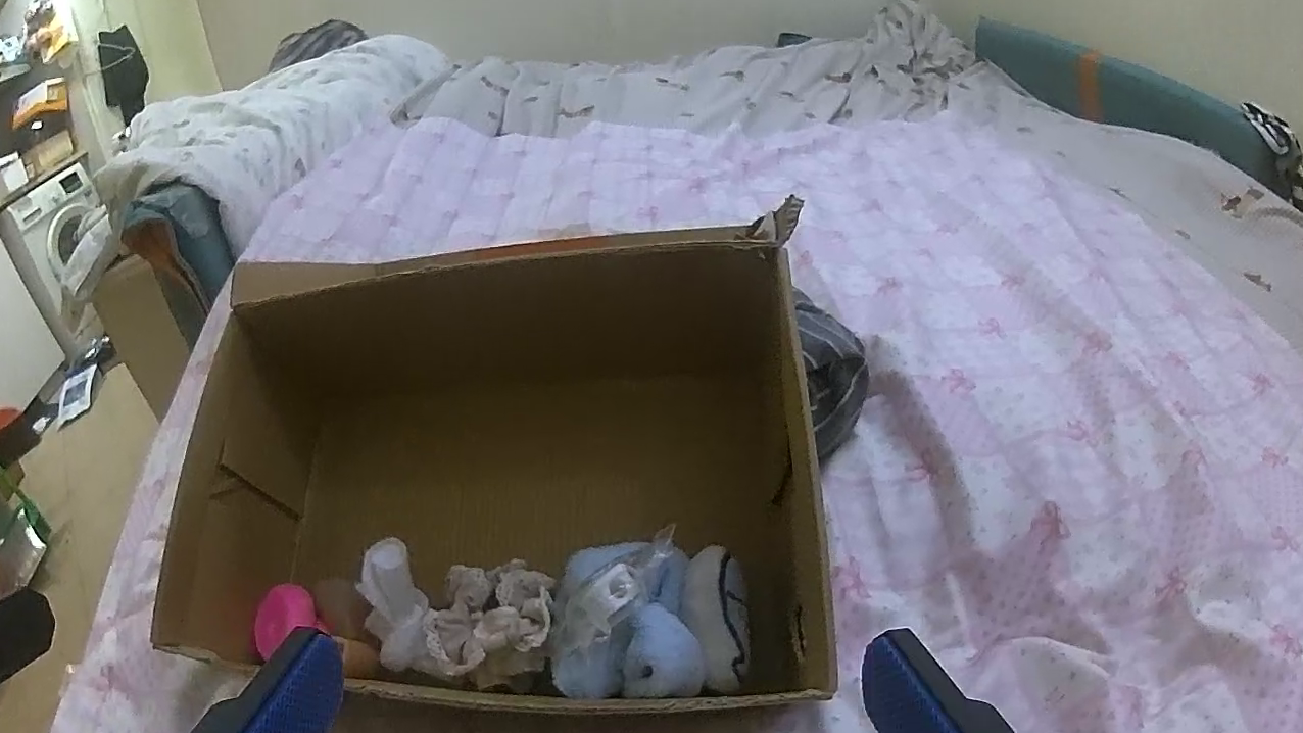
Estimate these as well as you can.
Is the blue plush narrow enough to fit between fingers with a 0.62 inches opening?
No.
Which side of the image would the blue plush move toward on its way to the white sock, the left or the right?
Left.
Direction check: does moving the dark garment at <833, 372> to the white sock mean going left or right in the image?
Left.
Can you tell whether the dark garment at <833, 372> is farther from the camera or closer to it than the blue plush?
Farther.
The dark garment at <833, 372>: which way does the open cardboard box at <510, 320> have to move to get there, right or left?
Right.
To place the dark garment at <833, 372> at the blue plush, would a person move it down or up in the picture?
Down.
